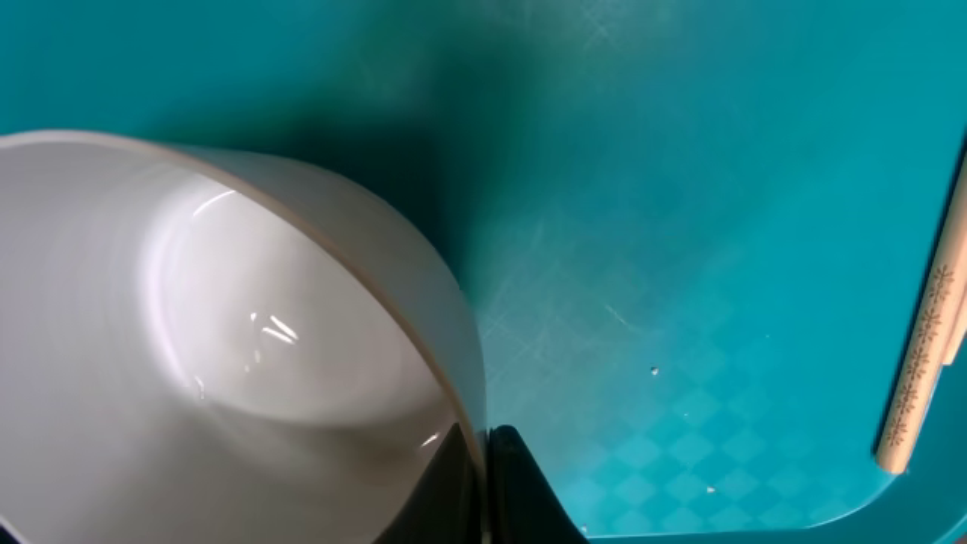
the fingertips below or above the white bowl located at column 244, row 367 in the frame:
Below
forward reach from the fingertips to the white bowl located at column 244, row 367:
1.8 inches
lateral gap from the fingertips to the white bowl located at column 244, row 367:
Left by 2.7 inches
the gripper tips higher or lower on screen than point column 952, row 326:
Lower
